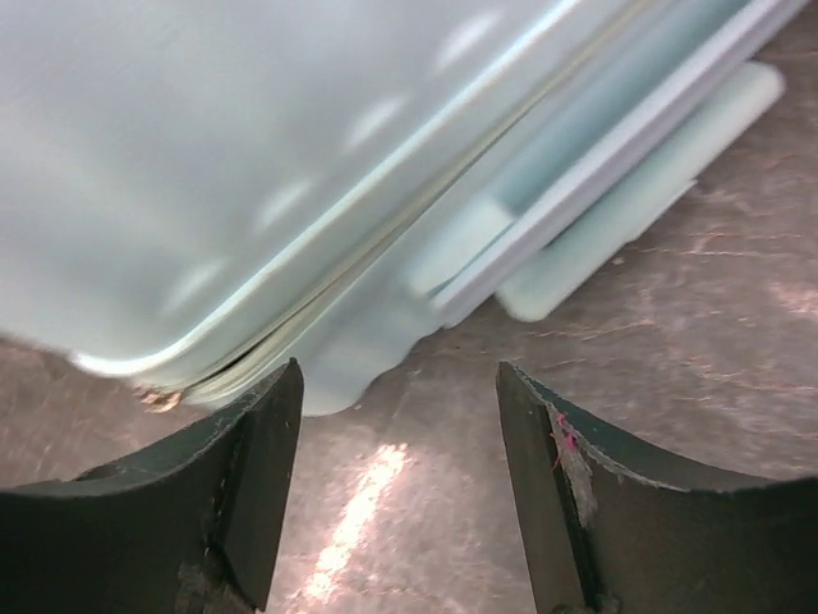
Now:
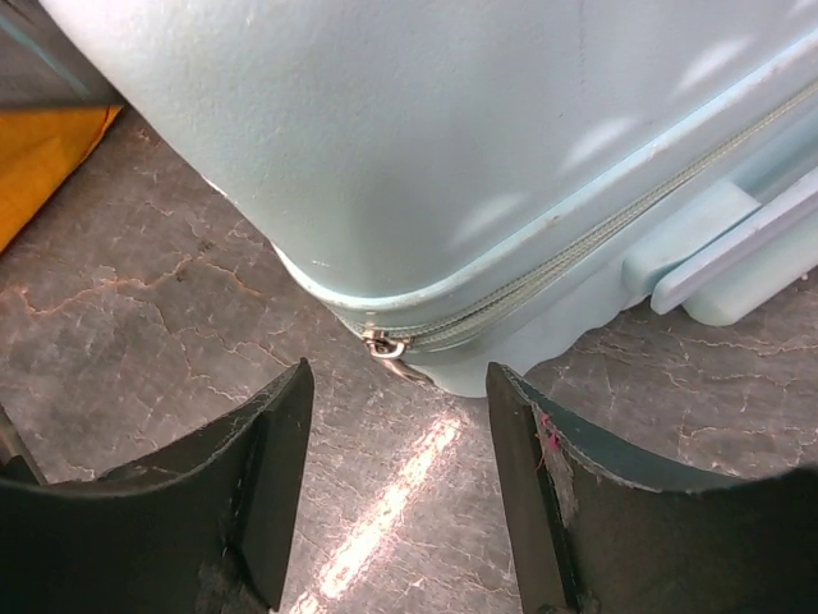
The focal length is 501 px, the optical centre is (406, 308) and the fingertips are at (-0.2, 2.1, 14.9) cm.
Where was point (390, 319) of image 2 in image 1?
[147, 379]
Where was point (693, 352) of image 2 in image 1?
[526, 344]
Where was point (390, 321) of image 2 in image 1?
[149, 381]
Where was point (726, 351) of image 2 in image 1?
[554, 340]
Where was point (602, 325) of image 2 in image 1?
[432, 332]
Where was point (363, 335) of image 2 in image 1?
[136, 397]
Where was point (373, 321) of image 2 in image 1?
[137, 383]
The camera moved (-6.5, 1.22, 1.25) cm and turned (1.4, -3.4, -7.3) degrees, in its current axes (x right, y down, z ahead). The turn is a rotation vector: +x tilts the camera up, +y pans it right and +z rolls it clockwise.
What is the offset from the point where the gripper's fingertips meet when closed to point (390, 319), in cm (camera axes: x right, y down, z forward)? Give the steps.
Match in image 1: (147, 379)
Lens distortion: small
With the camera's turn undone = (147, 379) rotated by (-1.4, 3.4, 7.3) degrees = (175, 358)
Disparity in x = 175 - 390 = -215 px
Pixels from centre = 175 - 406 = -231 px
Depth = (focal length * move right - pixels from centre * move ahead) / disparity = (501 * (-6.5) - (-231) * 1.25) / (-215) = (-3256.5 - (-288.75)) / (-215) = -2967.75 / (-215) = 13.8 cm
Right of the camera = (x - centre x) * depth / focal length = (390 - 406) * 13.8 / 501 = -0.4 cm
Down from the camera = (y - centre y) * depth / focal length = (319 - 308) * 13.8 / 501 = 0.3 cm
Offset = (right, down, depth) - fingertips = (-0.4, 0.3, 13.8) - (-0.2, 2.1, 14.9) = (-0.2, -1.8, -1.1) cm
Between the fingers? no
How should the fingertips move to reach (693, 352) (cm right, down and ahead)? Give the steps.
Match in image 1: (526, 344)
Lens distortion: small
With the camera's turn undone = (526, 344) rotated by (-1.4, 3.4, 7.3) degrees = (552, 374)
Disparity in x = 552 - 693 = -141 px
Pixels from centre = 552 - 406 = 146 px
Depth = (focal length * move right - pixels from centre * move ahead) / disparity = (501 * (-6.5) - 146 * 1.25) / (-141) = (-3256.5 - 182.5) / (-141) = -3439 / (-141) = 24.4 cm
Right of the camera = (x - centre x) * depth / focal length = (693 - 406) * 24.4 / 501 = 14.0 cm
Down from the camera = (y - centre y) * depth / focal length = (352 - 308) * 24.4 / 501 = 2.1 cm
Offset = (right, down, depth) - fingertips = (14.0, 2.1, 24.4) - (-0.2, 2.1, 14.9) = (14.2, 0.0, 9.5) cm
Between the fingers? no
